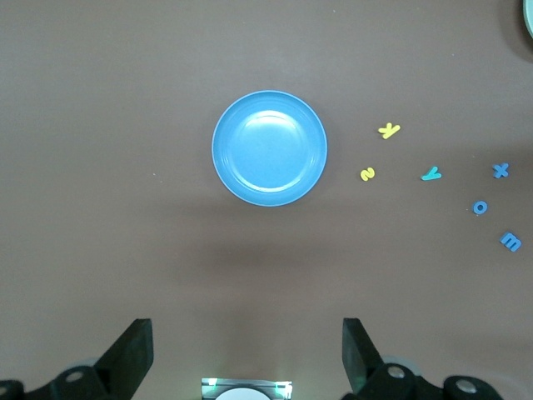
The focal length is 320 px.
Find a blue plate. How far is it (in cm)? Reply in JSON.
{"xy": [269, 137], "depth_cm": 56.6}
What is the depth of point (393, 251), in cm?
62.2
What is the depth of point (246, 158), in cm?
57.4
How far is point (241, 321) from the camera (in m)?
0.66
